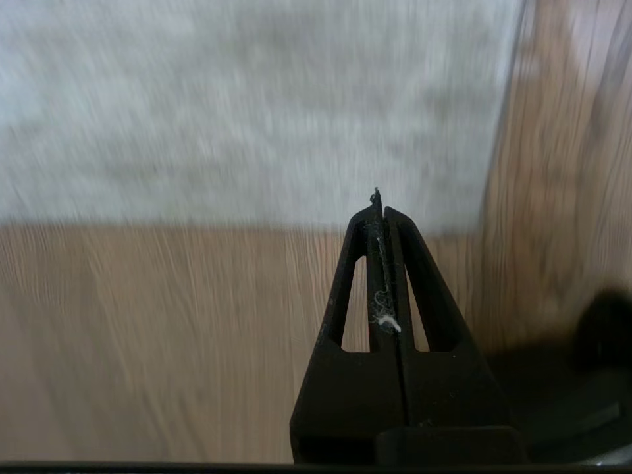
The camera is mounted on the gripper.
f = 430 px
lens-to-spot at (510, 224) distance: 0.49 meters
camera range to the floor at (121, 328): 0.61 meters
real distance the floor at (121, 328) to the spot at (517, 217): 0.54 meters
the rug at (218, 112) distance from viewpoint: 0.45 meters
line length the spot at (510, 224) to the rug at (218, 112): 0.35 meters
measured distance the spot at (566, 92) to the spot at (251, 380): 0.54 meters
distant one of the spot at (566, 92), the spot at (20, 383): The spot at (20, 383)
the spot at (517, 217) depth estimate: 0.48 meters
